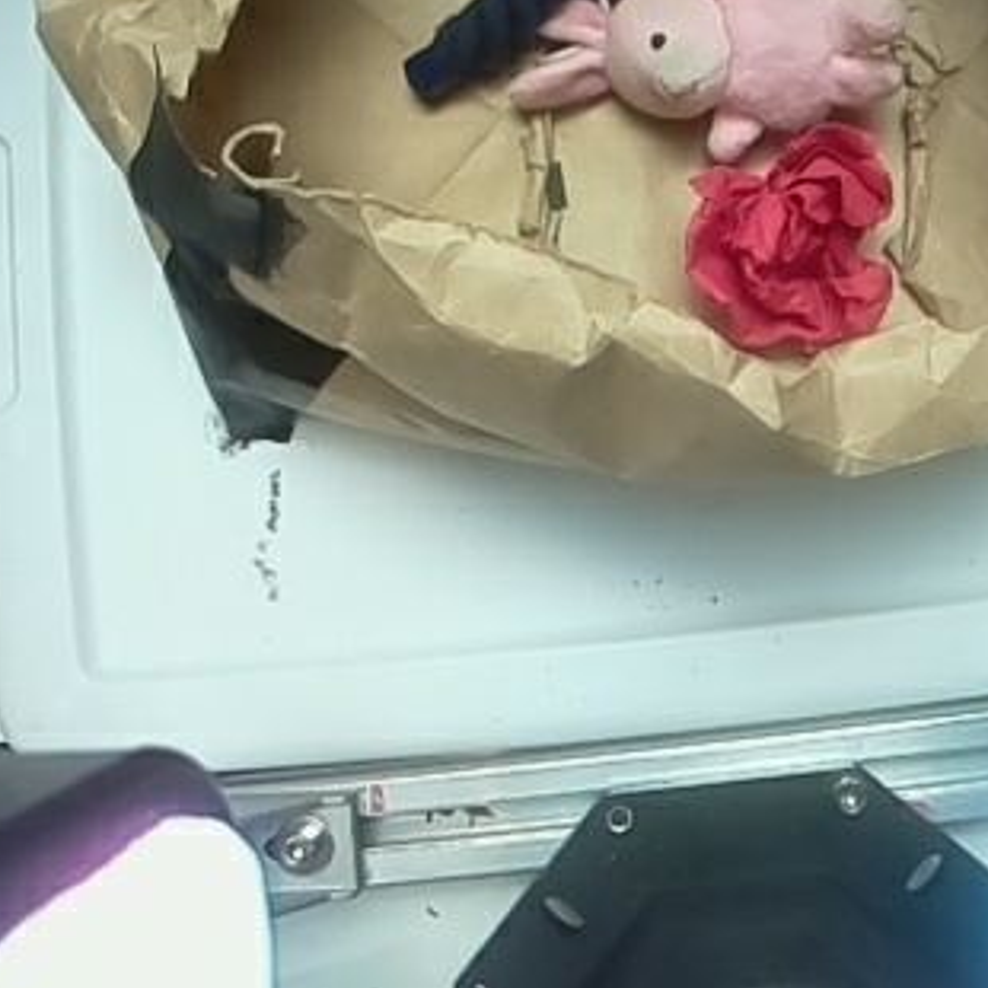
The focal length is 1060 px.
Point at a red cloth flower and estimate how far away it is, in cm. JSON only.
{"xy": [772, 243], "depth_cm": 25.3}
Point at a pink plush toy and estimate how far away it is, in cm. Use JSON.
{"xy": [766, 46], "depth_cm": 26.4}
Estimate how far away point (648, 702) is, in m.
0.274
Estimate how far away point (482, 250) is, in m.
0.179
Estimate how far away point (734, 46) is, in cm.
26.5
